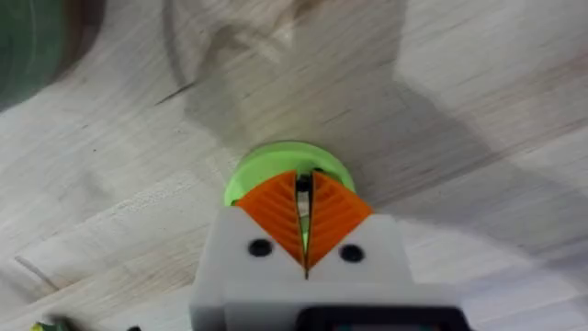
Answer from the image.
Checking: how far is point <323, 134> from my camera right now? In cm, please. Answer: 21.5 cm
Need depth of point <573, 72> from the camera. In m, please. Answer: 0.188 m
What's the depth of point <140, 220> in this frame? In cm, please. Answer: 25.7 cm
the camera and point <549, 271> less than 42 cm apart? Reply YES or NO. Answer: YES
